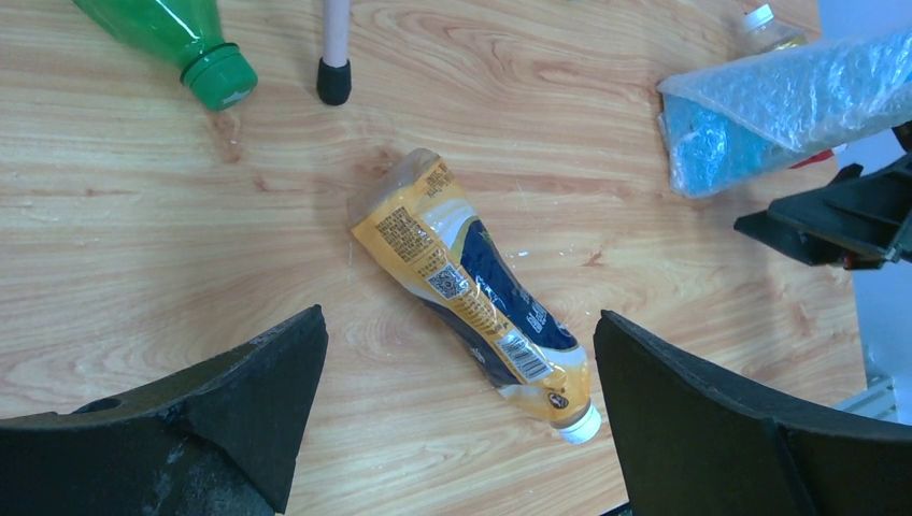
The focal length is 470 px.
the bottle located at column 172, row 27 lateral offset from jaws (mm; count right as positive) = -129
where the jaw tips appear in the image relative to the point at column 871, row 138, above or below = below
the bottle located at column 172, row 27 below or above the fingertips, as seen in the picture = above
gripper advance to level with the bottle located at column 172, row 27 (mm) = 130
